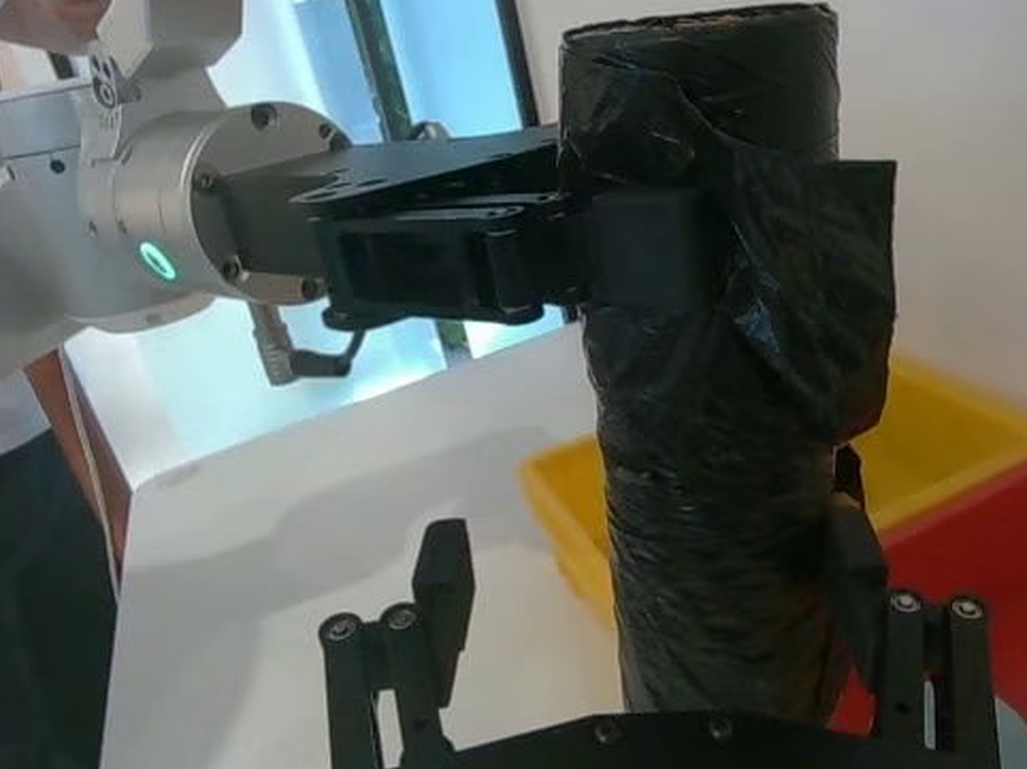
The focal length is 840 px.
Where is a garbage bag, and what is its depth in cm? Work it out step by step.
Location: (729, 382)
Opposite edges: (593, 386), (889, 354)
Span in the image = sqrt((889 - 593)^2 + (386 - 354)^2) = 298 px
True span: about 5.2 cm
Depth = focal length * true span / span in the image = 840 * 5.2 / 298 = 14.7 cm
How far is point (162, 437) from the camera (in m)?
2.19
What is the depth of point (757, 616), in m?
0.16
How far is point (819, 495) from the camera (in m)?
0.16
